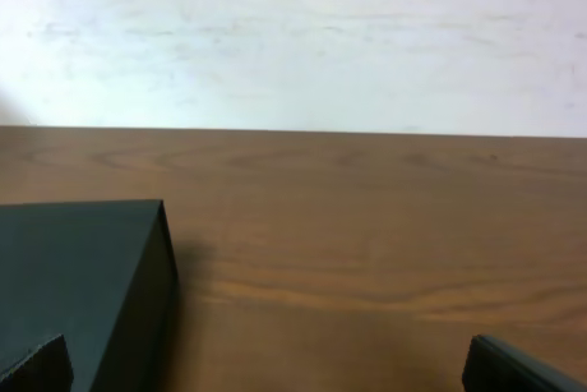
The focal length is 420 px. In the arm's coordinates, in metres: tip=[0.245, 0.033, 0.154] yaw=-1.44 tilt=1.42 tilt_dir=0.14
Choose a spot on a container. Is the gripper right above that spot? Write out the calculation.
Container: at (0, 296)
Where the gripper would land: below the picture
Error right in the picture ≈ -0.158 m
Error up in the picture ≈ 0.112 m
Picture right, in the arm's axes = (cos(yaw), sin(yaw)) = (cos(-1.44), sin(-1.44)) = (0.130, -0.991)
Picture up, in the arm's axes = (-sin(yaw), cos(yaw)) = (0.991, 0.130)
Move = error right × picture right + error up × picture up = -0.158 × (0.130, -0.991) + 0.112 × (0.991, 0.130) = (0.090, 0.171) m
New position = tip + move = (0.245, 0.033) + (0.090, 0.171) = (0.335, 0.204) m
Distance to move = √(0.090² + 0.171²) = 0.193 m
Lined up (within 0.02 m)? 0.193 ≥ 0.02, so no
